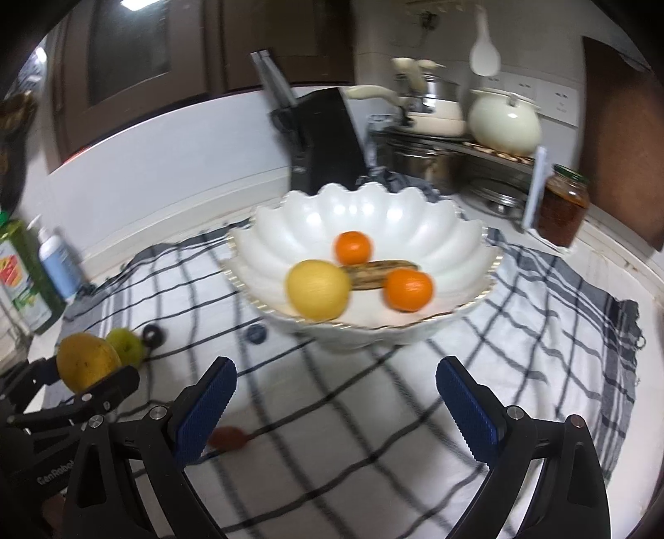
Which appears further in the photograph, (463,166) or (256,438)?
(463,166)

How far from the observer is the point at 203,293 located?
0.297m

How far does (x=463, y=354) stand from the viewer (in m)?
0.208

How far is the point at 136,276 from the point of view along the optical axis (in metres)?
0.340

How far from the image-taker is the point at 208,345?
9.10 inches

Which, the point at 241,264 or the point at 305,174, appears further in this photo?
the point at 305,174

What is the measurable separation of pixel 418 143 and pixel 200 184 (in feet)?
1.505

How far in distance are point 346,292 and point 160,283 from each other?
0.288 meters

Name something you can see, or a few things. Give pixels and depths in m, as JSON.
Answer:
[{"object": "red fruit", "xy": [228, 437], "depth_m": 0.147}, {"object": "dark fruit", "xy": [153, 334], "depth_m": 0.222}, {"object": "green apple", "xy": [125, 344], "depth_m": 0.187}, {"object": "bowl", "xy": [374, 216], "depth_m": 0.362}]

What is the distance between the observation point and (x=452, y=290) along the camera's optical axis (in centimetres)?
24.6

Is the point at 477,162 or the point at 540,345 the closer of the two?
the point at 540,345

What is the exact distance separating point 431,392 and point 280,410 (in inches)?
4.76

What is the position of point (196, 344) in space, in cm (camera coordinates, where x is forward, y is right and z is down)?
(23.3, -14.4, 6.1)

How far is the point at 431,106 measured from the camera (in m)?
0.408

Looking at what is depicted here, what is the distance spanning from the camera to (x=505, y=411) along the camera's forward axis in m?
0.063

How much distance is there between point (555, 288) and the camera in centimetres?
25.8

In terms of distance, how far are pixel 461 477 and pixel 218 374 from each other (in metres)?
0.170

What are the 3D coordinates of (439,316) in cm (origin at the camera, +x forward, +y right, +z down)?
(15.1, 6.5, 2.0)
